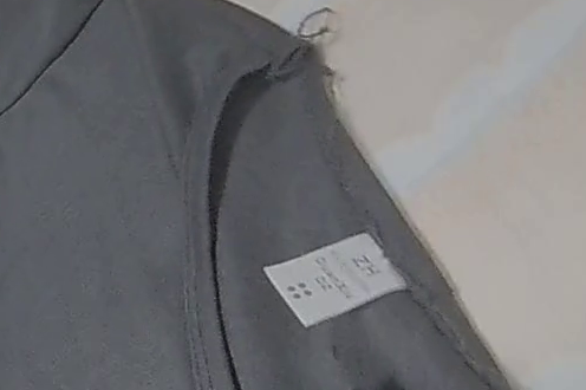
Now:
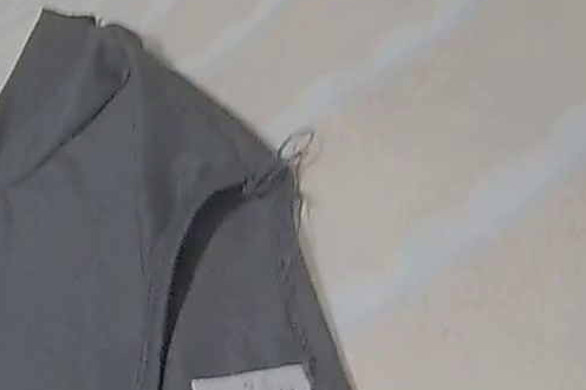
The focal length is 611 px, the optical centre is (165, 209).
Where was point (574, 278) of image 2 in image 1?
out of view
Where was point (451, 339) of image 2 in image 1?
[514, 183]
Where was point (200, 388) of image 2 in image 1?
[273, 272]
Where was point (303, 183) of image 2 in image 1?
[328, 60]
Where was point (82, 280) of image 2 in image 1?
[98, 196]
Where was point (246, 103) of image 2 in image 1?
out of view
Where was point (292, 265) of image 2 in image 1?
[333, 138]
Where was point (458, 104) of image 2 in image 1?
out of view
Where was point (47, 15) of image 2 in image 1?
out of view
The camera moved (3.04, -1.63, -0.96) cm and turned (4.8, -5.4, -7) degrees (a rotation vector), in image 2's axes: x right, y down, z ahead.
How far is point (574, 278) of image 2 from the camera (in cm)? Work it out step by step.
Same point in image 1: out of view, so can't triangulate
Depth by eye ≈ 13.2 cm
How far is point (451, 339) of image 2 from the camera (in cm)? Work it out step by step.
Same point in image 1: (514, 183)
Lens distortion: too large to triangulate
Depth by eye ≈ 14.6 cm
